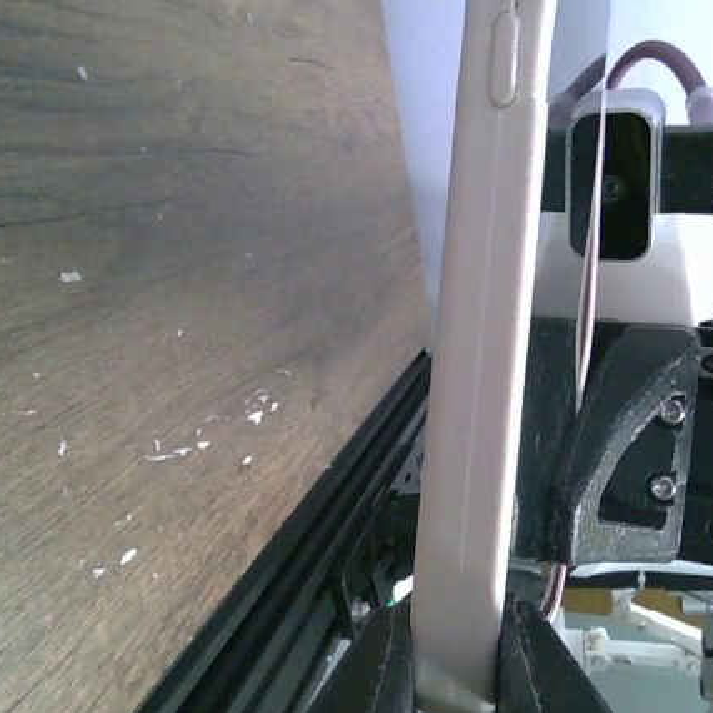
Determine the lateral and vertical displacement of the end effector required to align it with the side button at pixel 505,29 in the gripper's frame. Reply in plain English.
The sideways and vertical offset from the gripper's axis to the side button at pixel 505,29 is 0.6 centimetres to the right and 8.0 centimetres up.

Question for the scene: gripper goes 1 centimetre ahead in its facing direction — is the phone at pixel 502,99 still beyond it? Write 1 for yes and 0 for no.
1

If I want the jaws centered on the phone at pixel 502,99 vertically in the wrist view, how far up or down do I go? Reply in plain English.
To bring the jaws onto the phone at pixel 502,99 vertically in the wrist view, the gripper should travel 7.2 centimetres up.

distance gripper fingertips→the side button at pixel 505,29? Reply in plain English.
The separation between the fingertips and the side button at pixel 505,29 measures 8.5 centimetres.

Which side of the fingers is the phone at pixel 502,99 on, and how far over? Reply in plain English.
Laterally, the phone at pixel 502,99 lies away from the gripper tips by 0.6 centimetres to the right.

